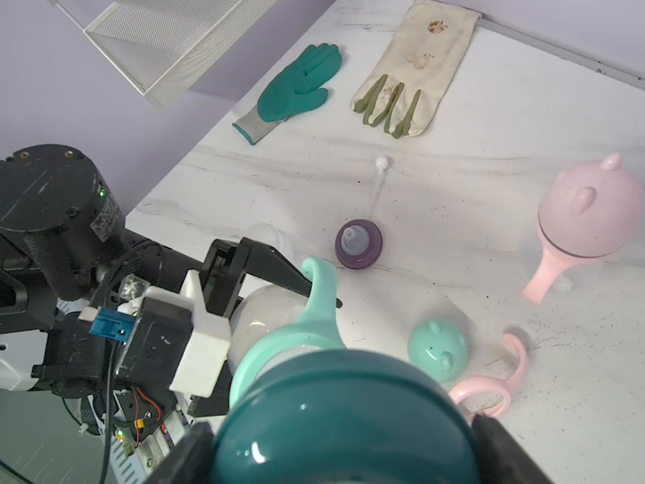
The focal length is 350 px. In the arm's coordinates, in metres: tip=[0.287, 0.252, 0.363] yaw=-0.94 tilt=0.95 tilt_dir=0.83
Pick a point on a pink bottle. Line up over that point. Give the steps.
Pink bottle: at (594, 202)
Spot straight below the gripper: (342, 440)
Gap right in the picture ≈ 0.146 m
Gap up in the picture ≈ 0.142 m
Picture right, in the arm's axes = (cos(yaw), sin(yaw)) = (cos(-0.94), sin(-0.94)) = (0.590, -0.808)
Picture up, in the arm's axes = (-sin(yaw), cos(yaw)) = (0.808, 0.590)
Move = gap right · picture right + gap up · picture up = 0.146 · (0.590, -0.808) + 0.142 · (0.808, 0.590) = (0.201, -0.034) m
New position = tip + move = (0.287, 0.252) + (0.201, -0.034) = (0.488, 0.218) m
Length of the move = √(0.201² + (-0.034)²) = 0.204 m
Lined up before the move (within 0.02 m)? 0.204 ≥ 0.02, so no
